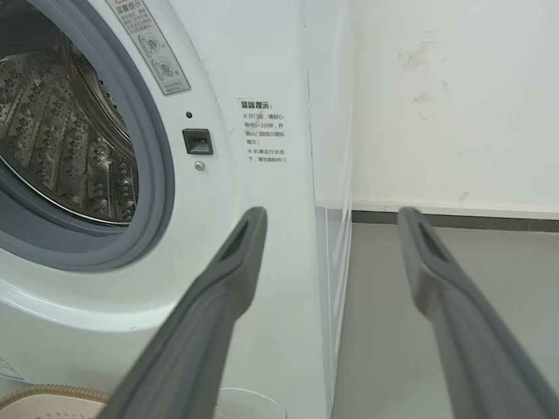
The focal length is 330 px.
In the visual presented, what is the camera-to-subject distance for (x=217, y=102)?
245 millimetres

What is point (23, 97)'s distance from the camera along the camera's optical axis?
62.3cm

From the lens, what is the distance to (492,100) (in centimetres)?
70.5

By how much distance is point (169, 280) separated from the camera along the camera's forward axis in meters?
0.406

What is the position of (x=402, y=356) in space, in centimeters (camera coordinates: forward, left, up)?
(60.0, -23.0, -27.8)

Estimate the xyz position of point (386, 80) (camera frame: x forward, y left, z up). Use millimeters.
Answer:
(761, -258, 314)

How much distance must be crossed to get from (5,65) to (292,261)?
0.600 m

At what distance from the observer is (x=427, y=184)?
861 mm

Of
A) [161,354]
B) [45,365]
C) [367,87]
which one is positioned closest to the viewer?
[161,354]

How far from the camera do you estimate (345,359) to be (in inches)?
24.34

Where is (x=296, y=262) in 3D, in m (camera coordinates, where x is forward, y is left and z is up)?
(0.312, -0.017, -0.049)

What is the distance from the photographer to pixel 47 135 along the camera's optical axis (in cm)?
66.2

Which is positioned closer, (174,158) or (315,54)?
(315,54)

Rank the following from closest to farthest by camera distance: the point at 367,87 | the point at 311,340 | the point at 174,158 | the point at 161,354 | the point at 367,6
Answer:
the point at 161,354, the point at 174,158, the point at 311,340, the point at 367,6, the point at 367,87

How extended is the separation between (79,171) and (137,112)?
497mm

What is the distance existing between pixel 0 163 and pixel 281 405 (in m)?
0.511

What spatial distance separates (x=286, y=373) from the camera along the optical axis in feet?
1.378

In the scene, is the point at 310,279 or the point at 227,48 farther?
the point at 310,279

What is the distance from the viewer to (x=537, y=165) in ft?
2.433

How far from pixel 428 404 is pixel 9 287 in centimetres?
64.3

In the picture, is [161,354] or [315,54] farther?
[315,54]

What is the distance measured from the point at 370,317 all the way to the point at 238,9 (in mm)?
636

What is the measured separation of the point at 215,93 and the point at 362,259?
2.272 ft
